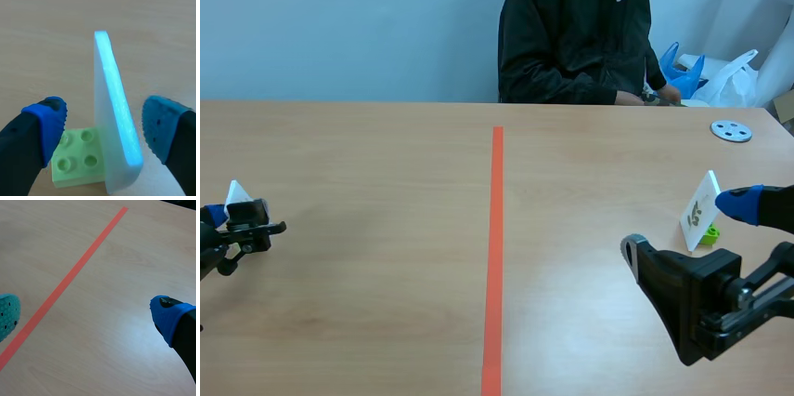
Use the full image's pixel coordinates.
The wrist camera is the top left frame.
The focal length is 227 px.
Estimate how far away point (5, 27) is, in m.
0.26
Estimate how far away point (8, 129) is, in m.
0.10
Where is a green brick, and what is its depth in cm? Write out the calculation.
Position in the image: (76, 162)
Edges: (74, 129), (79, 184)
Apparent span = √((79 − 74)² + (184 − 129)²) = 55 px
True span ≈ 4.0 cm
Distance = focal length × true span ÷ apparent span = 227 × 4.0 ÷ 55 = 16.5 cm
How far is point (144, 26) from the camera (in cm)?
25.3
